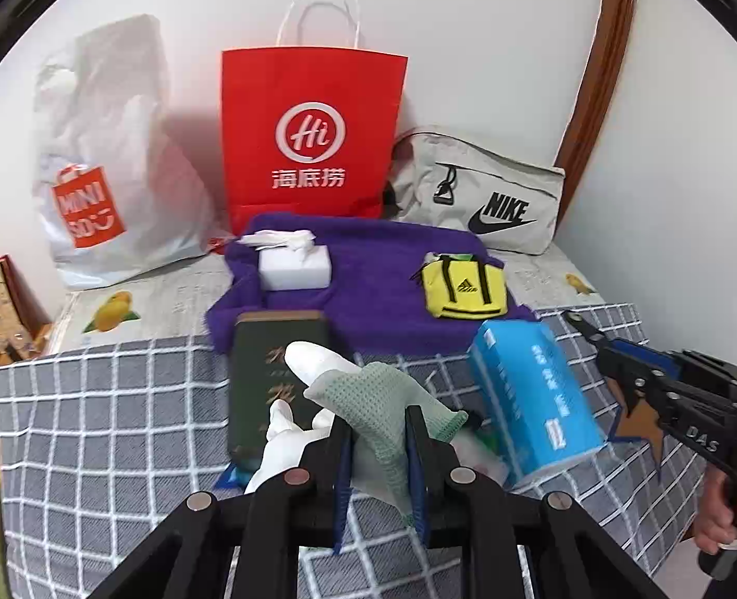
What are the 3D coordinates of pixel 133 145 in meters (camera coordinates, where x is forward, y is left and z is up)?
(0.232, 0.237, 0.164)

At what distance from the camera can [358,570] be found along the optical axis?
0.17 metres

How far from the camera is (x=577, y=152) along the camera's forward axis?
594mm

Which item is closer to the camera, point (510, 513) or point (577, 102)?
point (510, 513)

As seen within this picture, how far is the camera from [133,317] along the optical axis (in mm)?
305

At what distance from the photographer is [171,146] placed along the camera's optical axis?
0.30 m

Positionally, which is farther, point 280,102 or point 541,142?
point 541,142

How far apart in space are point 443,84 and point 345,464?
23.78 inches

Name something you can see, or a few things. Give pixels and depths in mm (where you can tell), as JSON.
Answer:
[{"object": "yellow pouch", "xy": [459, 290], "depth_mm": 380}, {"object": "blue tissue pack", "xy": [535, 387], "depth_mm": 248}, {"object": "red paper bag", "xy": [312, 144], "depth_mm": 377}, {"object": "checked blanket", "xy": [95, 415]}, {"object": "white plastic bag", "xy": [112, 180]}, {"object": "dark green box", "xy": [262, 377], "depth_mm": 216}]

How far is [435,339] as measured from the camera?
1.049 feet

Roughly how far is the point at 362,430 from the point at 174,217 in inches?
14.18

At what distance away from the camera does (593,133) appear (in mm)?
540

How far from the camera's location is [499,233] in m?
0.50

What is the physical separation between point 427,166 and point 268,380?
1.300 feet

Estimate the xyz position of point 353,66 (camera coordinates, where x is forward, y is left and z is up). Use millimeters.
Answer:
(315, 21, 285)

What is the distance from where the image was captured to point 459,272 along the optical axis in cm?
39.0

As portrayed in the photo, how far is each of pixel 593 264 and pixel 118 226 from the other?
903 mm

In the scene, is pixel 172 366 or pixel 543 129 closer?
pixel 172 366
